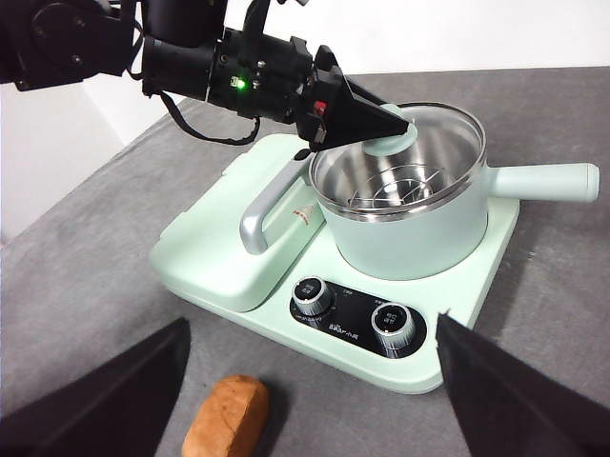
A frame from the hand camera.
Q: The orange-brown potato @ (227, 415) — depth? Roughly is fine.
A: 36 cm
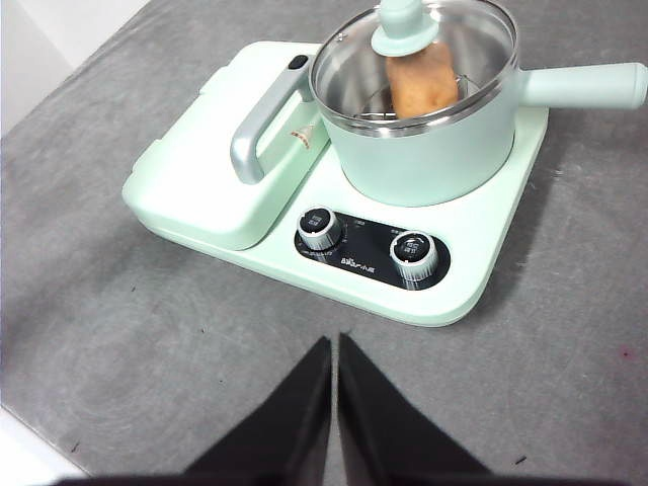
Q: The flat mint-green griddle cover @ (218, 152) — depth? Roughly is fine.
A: 44 cm
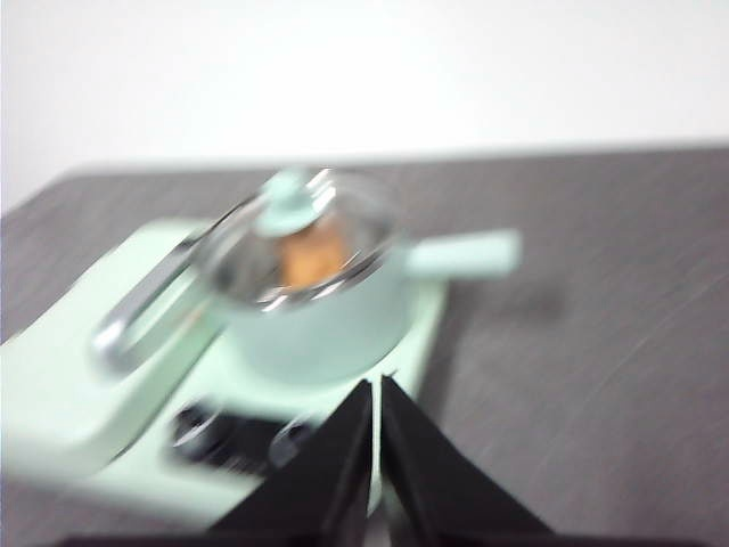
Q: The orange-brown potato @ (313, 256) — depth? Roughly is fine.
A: 38 cm
